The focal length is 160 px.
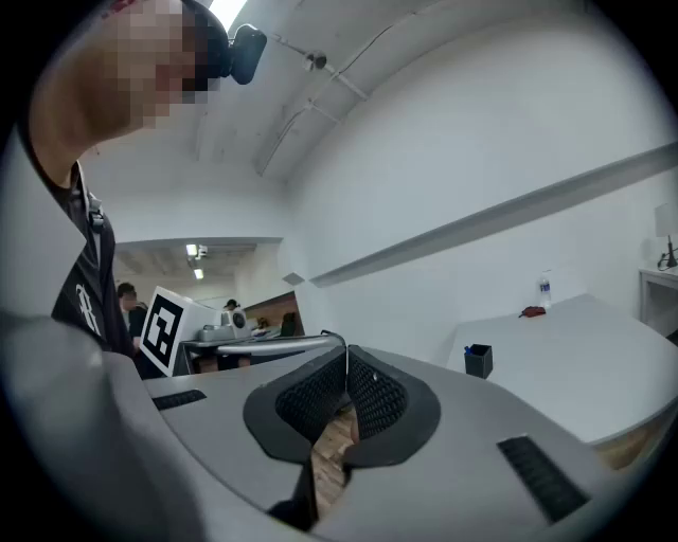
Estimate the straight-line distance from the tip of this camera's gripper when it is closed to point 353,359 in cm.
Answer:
2.0

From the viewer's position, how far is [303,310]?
1847 millimetres

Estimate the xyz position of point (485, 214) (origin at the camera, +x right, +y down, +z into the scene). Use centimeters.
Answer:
(86.2, -32.4, 73.9)

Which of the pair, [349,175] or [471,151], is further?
[349,175]

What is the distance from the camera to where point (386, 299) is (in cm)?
126.8

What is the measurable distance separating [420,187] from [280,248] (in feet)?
5.263

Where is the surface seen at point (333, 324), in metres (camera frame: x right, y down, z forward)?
(-0.093, 0.625, 1.728)

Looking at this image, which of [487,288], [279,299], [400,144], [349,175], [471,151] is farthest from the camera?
[279,299]

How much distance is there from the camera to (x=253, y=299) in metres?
3.494

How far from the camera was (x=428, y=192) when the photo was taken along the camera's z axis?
33.49 inches

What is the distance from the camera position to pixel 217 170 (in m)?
1.421

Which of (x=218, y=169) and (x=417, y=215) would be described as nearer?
(x=417, y=215)

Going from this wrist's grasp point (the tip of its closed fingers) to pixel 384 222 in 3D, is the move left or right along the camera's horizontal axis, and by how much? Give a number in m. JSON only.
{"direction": "right", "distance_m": 0.304}

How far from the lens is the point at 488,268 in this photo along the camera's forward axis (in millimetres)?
763

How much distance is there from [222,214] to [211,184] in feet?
1.381

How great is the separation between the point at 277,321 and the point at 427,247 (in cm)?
288.3

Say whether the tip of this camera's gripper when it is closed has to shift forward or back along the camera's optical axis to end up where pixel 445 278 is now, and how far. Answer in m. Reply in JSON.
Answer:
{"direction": "forward", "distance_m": 0.845}

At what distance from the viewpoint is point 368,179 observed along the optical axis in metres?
1.128

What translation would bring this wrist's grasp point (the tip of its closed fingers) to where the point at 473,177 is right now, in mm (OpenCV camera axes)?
(731, -556, 557)

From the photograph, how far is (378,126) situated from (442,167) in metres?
0.648

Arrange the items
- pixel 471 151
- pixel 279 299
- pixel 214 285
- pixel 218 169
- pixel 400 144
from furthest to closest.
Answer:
pixel 214 285
pixel 279 299
pixel 218 169
pixel 400 144
pixel 471 151

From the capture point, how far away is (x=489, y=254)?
75.1 centimetres

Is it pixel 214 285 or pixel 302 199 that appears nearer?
pixel 302 199

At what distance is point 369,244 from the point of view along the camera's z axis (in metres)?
1.177

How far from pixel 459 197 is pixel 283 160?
185.7 cm

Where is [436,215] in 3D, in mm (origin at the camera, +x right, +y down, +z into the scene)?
(560, -312, 835)

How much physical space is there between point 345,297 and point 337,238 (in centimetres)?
58.6
